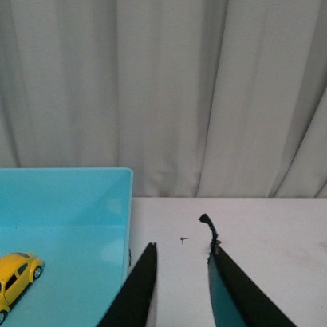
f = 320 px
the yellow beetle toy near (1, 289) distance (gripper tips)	32.2 cm
